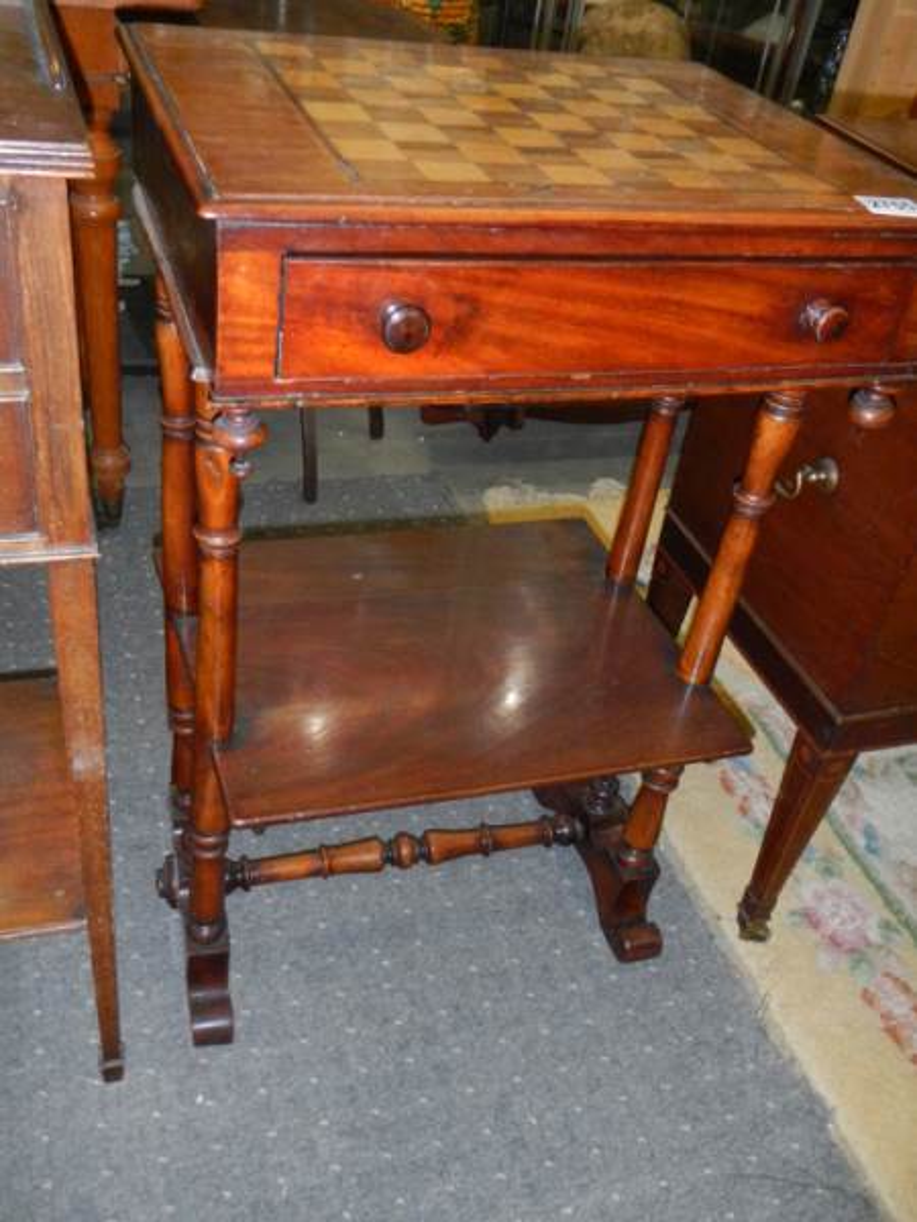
How far does the camera sit from the surface at (824, 214)? Answer in a sentence.

From where the picture was taken, the surface at (824, 214) is about 1.39 meters away.

Please identify which of the turned table leg @ (217, 707) and the carved scroll foot @ (612, 864) is nearest the camera. Answer in a sentence.

The turned table leg @ (217, 707) and the carved scroll foot @ (612, 864) differ in depth, and the closer of them is the turned table leg.

I'm wondering how far the turned stretcher rail @ (406, 852) is from the carved scroll foot @ (612, 864). Answer in a sentence.

As the crow flies, the carved scroll foot @ (612, 864) to the turned stretcher rail @ (406, 852) is 0.22 meters.

Quick check: how far is the table drawer @ (577, 318) from the turned table leg @ (217, 707)? Answer in a sentence.

The actual distance between the table drawer @ (577, 318) and the turned table leg @ (217, 707) is close to 0.45 meters.

please estimate depth for the table drawer @ (577, 318)
Answer in a sentence.

The estimated depth of the table drawer @ (577, 318) from the camera is 1.38 meters.

Quick one: depth of the turned stretcher rail? Answer in a sentence.

In this image, the depth of the turned stretcher rail is roughly 1.80 meters.

Checking: how far is the surface at (380, 1033) from my camera right now? Answer in a sentence.

The range from the camera to the surface at (380, 1033) is 1.75 meters.

Where along the depth axis is the surface at (530, 921), counting from the camera? Answer in a sentence.

Looking through the camera, the surface at (530, 921) is about 1.89 meters away.

